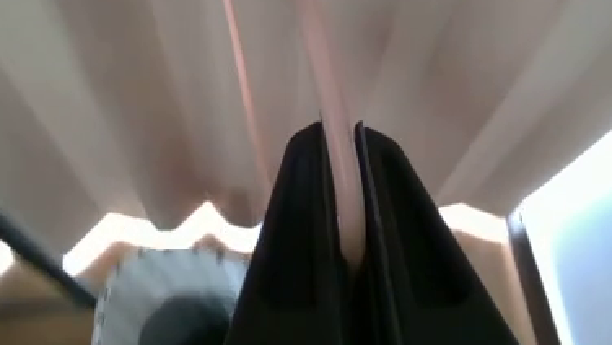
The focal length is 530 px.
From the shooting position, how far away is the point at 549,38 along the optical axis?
647mm

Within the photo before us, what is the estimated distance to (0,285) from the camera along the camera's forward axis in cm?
106.8

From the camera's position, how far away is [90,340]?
3.422ft

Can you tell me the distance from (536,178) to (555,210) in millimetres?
75

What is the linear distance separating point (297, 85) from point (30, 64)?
302 millimetres

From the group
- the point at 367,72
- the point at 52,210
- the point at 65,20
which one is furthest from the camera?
the point at 52,210

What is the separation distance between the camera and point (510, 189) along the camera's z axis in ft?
3.643

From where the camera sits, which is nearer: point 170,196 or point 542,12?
point 542,12

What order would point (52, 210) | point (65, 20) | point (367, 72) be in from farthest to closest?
1. point (52, 210)
2. point (367, 72)
3. point (65, 20)

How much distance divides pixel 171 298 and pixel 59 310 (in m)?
0.410

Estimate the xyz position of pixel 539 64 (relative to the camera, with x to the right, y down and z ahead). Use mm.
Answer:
(313, -144, 703)

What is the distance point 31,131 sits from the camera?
674mm

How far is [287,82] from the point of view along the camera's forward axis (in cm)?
64.6

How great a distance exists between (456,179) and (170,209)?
54.1 cm

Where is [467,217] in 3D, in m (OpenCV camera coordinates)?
(0.369, 0.102, 1.202)

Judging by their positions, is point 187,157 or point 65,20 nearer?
point 65,20

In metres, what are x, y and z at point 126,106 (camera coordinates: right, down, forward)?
(-0.222, -0.082, 0.657)

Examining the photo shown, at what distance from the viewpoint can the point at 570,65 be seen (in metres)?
0.718

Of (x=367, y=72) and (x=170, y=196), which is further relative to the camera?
(x=170, y=196)

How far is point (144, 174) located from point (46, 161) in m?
0.141

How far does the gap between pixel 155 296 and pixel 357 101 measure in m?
0.377

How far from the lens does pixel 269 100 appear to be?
26.97 inches

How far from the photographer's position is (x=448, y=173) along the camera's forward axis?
3.249 feet
